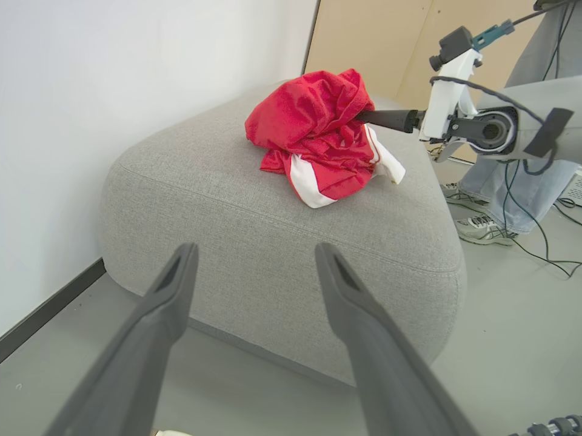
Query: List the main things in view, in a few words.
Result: Grey padded seat, red and white cloth, robot arm, cables, person's legs and shoes
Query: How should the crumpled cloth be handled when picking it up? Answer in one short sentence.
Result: Pinch a fold of the fabric firmly and lift it slowly so it doesn't snag or slip.
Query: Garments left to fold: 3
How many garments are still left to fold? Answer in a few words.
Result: 3 garments
Query: Give me the depth of the seat at column 214, row 182. Roughly is fine.
Result: The seat at column 214, row 182 sits about 40 cm away.
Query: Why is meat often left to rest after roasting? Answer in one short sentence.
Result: Resting helps the meat keep its juices when it is cut.
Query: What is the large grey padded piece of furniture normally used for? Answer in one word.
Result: Sitting
Query: Looking at this photo, what's the depth of the clothing at column 317, row 122? Roughly is fine.
Result: 37 cm, roughly.
